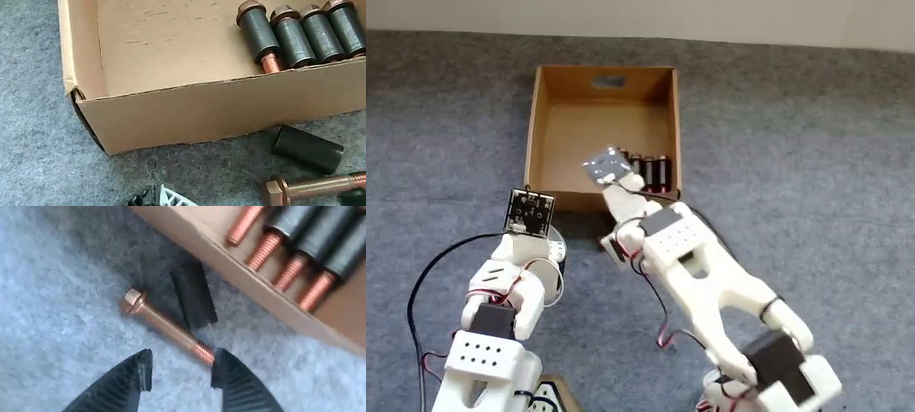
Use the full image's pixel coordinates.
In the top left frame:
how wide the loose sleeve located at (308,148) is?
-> 1.7 centimeters
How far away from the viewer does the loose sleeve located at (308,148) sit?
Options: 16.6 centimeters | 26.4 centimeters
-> 16.6 centimeters
